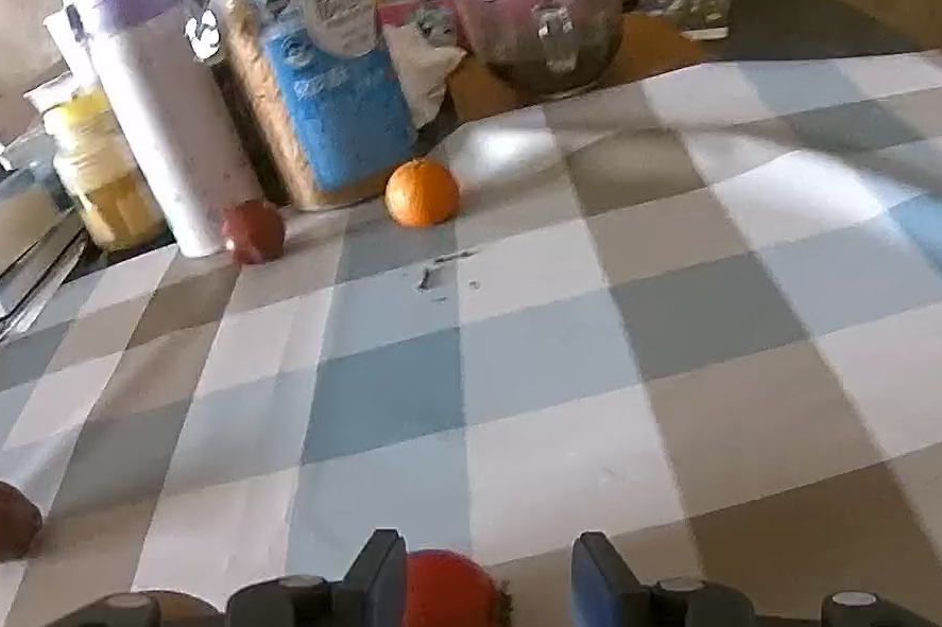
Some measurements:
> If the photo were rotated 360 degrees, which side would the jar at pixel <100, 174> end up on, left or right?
Left.
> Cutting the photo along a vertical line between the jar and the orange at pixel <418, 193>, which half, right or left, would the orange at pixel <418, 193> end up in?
Right.
